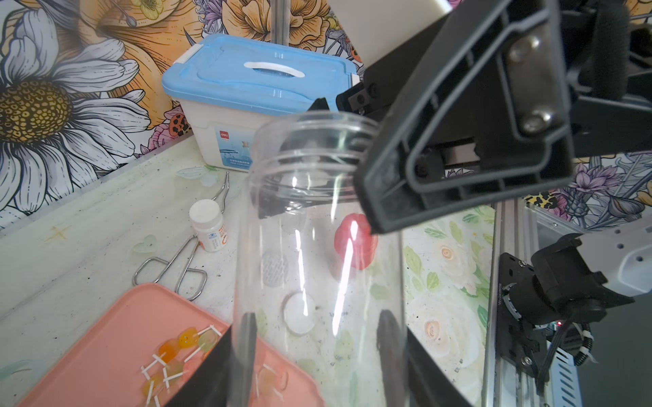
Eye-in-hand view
**Question:** What is the true length of the small white bottle @ (207, 219), not its size in pixels (centimeters)?
**Answer:** 8.8 cm

**Question:** the small white bottle @ (207, 219) vs the jar @ (318, 328), which is further away
**Answer:** the small white bottle

**Question:** Guess how far the pink tray @ (96, 376) is from the lens. (Unit: centimeters)
**Answer:** 27.1 cm

